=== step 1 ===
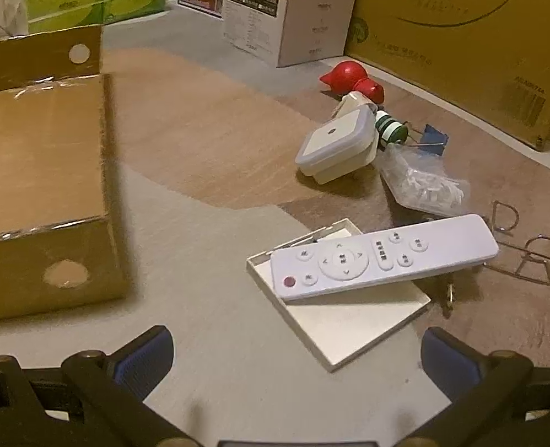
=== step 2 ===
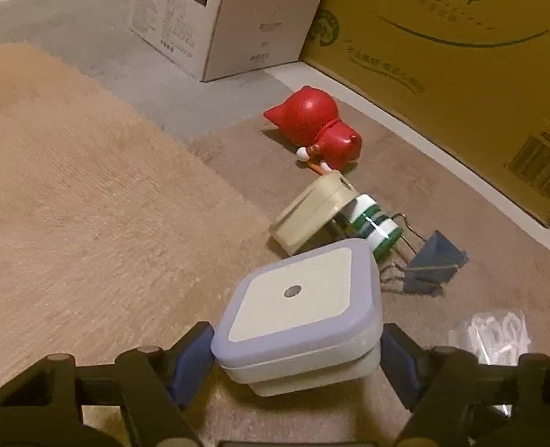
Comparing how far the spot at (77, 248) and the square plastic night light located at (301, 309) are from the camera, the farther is the spot at (77, 248).
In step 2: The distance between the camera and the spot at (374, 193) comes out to 302 mm.
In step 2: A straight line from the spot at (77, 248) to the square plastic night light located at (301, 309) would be 129 mm long.
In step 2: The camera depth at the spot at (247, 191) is 263 mm.
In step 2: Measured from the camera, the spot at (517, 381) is 78 mm away.
